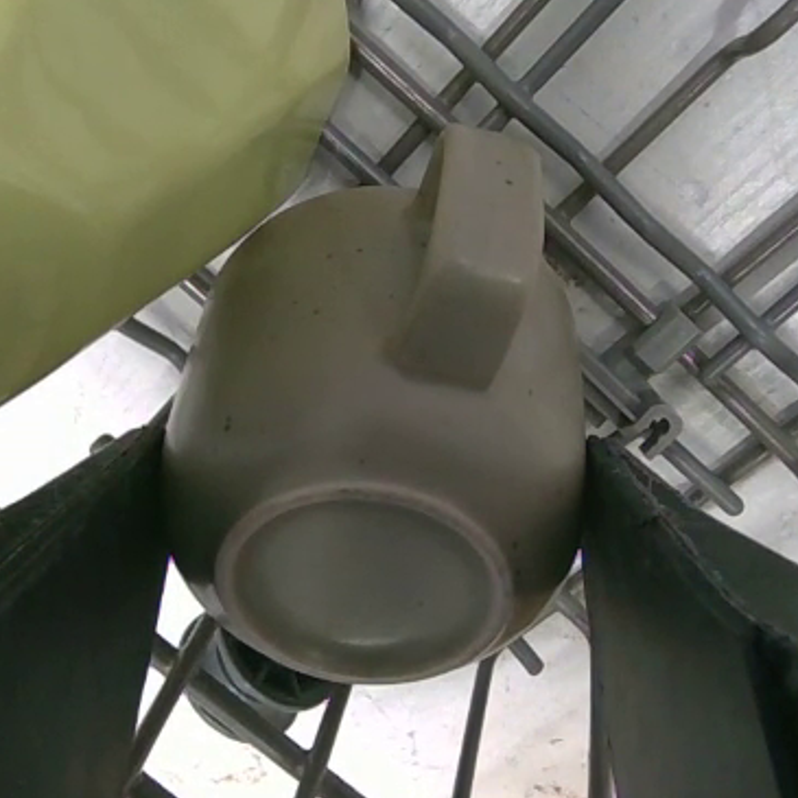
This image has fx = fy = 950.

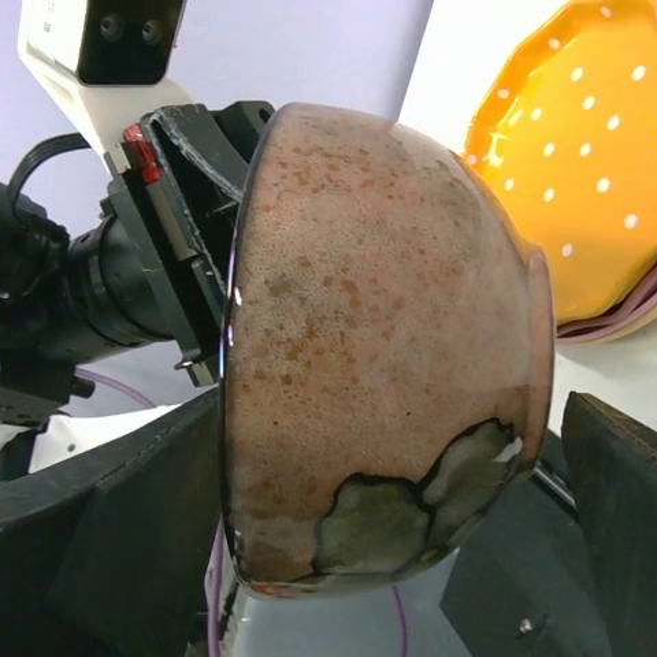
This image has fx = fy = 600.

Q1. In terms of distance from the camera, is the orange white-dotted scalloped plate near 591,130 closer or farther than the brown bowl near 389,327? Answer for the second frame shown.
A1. farther

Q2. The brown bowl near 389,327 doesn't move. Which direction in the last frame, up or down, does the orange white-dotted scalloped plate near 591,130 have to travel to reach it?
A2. down

